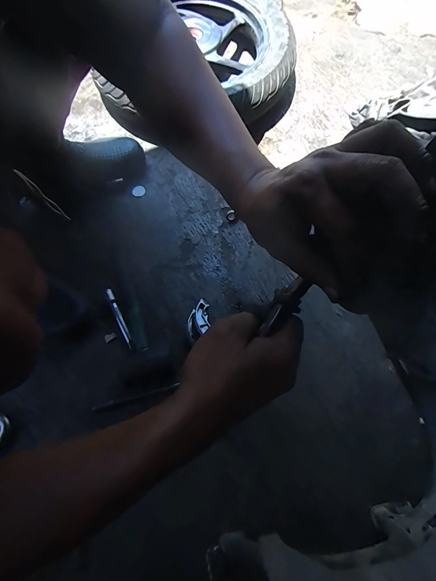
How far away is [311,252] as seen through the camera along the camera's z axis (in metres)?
0.21

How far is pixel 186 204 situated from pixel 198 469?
1.670ft

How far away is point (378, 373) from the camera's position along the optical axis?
51.0 centimetres

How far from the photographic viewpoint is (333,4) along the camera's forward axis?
85.5cm

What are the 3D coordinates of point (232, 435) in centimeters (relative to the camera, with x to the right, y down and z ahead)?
(2.4, 24.7, 47.7)

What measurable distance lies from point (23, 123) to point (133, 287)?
14.76 inches

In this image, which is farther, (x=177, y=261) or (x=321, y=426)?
(x=177, y=261)

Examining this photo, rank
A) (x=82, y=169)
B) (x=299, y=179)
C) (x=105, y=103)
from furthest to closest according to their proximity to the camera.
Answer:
(x=105, y=103) > (x=82, y=169) > (x=299, y=179)

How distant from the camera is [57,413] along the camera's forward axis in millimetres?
472

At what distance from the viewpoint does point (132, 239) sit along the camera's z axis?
1.971 ft

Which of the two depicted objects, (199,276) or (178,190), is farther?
(178,190)

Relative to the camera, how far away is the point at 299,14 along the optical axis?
33.01 inches

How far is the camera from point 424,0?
0.88 metres

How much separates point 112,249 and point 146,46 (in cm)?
39.1

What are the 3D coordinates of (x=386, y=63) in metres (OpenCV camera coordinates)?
(0.463, -0.621, 0.770)

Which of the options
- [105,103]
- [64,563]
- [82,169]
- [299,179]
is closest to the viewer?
[299,179]

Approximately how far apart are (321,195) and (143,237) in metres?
0.48

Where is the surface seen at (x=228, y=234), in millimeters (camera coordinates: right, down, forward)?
(22, -120, 600)

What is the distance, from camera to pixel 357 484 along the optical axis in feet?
1.45

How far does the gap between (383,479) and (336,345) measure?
0.718ft

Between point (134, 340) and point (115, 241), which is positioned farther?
point (115, 241)

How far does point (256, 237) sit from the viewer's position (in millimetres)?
249

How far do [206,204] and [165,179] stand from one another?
0.384 feet
